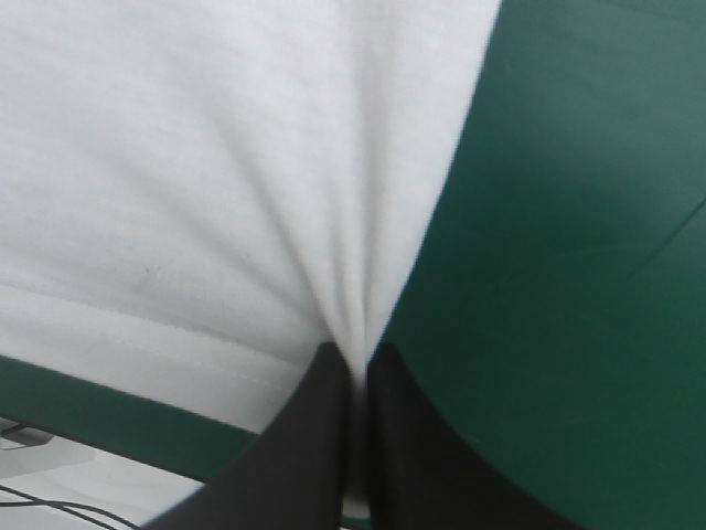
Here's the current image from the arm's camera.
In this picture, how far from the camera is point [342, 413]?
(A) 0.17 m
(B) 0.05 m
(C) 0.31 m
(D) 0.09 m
D

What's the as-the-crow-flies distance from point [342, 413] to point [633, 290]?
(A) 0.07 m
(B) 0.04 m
A

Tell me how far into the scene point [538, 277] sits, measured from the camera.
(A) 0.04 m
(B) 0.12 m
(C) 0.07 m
B

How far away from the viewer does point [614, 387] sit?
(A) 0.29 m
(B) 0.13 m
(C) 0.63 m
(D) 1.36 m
B

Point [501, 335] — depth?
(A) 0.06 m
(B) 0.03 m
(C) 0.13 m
C

